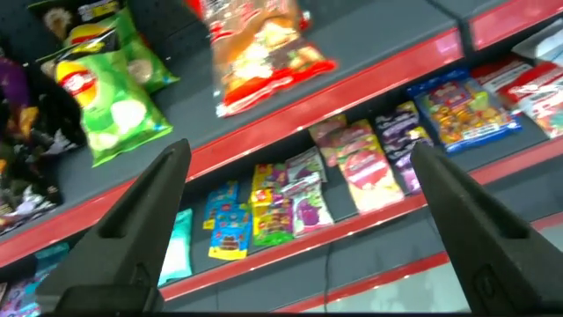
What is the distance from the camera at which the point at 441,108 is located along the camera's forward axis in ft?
2.425

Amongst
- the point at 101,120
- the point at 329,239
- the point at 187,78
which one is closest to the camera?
the point at 101,120

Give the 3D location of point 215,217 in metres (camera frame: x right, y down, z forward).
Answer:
(-0.188, 0.148, 0.835)

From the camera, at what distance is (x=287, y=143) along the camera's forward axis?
88.5cm

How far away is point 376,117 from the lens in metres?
0.831

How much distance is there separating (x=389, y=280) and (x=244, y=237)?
54.3cm

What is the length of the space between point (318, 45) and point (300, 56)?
0.244 ft

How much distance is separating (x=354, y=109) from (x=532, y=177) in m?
0.667

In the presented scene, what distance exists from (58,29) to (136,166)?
11.78 inches

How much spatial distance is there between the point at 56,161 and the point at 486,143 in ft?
3.099

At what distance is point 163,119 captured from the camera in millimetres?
497

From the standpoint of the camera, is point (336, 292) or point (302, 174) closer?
point (302, 174)

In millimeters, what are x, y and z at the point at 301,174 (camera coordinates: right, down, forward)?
(54, 27, 825)

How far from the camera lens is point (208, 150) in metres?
0.428

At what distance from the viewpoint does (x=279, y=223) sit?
764 millimetres

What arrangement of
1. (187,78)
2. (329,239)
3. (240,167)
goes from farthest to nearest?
(240,167), (329,239), (187,78)

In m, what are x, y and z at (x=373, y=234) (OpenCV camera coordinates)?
(0.326, 0.248, 1.044)

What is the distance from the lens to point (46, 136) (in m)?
0.568

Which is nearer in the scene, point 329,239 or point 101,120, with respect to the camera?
point 101,120

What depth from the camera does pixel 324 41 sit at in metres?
0.456

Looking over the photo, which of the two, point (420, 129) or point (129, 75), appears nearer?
point (129, 75)

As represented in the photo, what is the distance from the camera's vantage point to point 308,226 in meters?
0.733

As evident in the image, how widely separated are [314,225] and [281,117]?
15.59 inches
